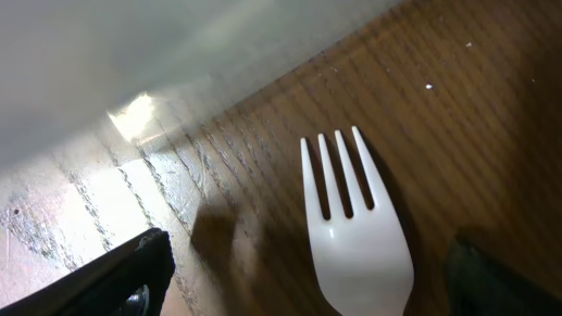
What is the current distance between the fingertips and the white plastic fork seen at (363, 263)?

21 millimetres

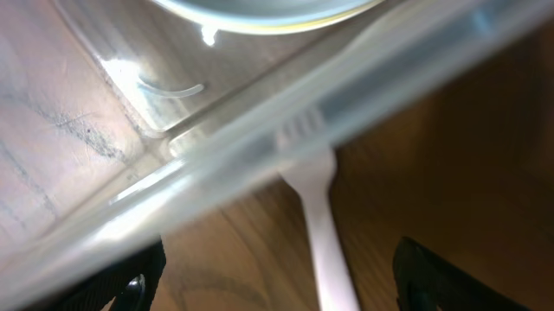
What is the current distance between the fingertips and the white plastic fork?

58 millimetres

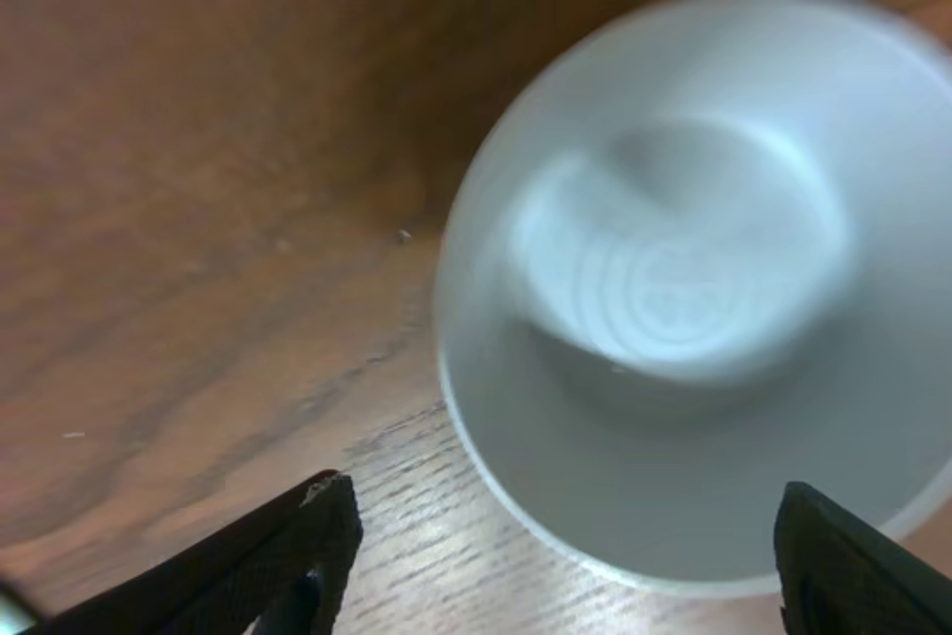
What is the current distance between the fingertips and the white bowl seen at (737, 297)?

86 millimetres

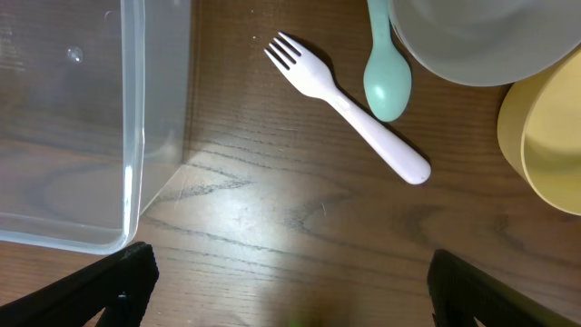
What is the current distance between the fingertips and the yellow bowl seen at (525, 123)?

176 millimetres

